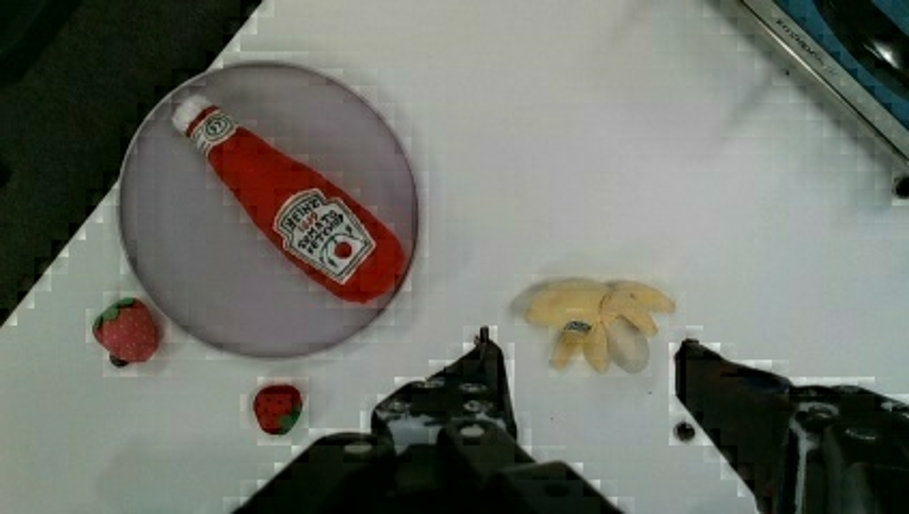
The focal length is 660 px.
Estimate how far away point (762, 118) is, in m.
0.574
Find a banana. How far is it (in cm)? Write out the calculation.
Pixel: (599, 322)
Endpoints: (525, 321), (658, 328)
Size in pixels = √((658 − 525)² + (328 − 321)²) = 133 px
Actual size ≈ 11.4 cm
Depth = focal length × actual size ÷ size in pixels = 660 × 11.4 ÷ 133 = 56.6 cm
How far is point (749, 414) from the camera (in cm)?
14.0
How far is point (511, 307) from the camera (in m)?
0.574
